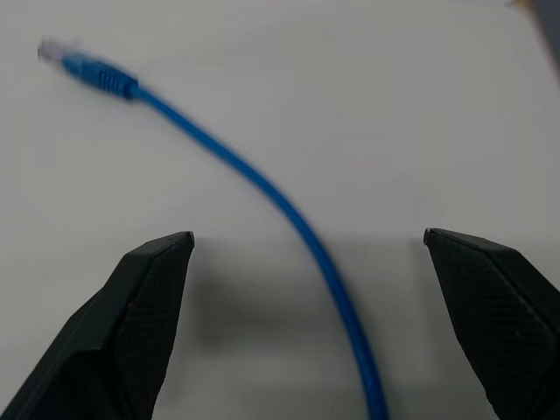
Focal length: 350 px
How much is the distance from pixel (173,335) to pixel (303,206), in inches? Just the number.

2.3

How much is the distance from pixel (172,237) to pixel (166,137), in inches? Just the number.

2.1

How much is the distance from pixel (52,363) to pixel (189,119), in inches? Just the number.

4.0

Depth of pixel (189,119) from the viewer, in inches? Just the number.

5.4

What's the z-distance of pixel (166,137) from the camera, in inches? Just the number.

5.2

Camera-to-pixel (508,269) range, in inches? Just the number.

2.8

